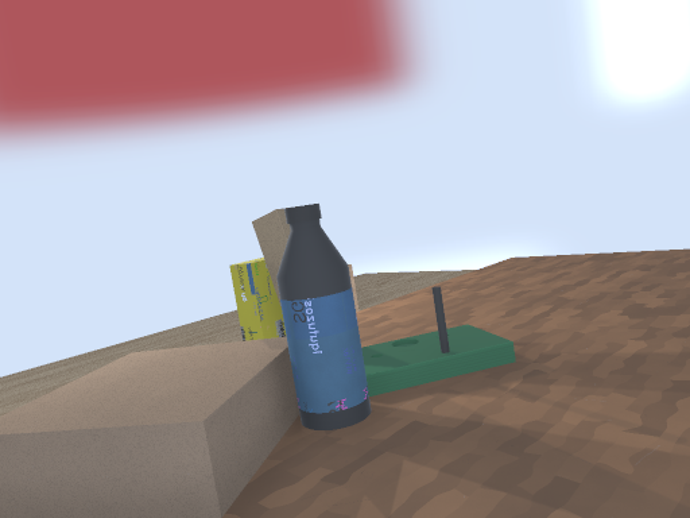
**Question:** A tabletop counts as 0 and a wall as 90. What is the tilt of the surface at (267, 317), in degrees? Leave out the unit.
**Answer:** 89

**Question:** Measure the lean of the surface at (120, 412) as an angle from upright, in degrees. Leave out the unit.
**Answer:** 90

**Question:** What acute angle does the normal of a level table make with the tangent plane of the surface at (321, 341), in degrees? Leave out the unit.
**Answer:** 0

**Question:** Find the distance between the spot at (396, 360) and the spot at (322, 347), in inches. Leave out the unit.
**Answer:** 4.8

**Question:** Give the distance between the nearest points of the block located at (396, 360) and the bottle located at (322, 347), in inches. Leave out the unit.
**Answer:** 0.2

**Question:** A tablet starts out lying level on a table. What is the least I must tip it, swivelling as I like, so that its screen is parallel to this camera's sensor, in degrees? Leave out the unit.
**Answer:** 85

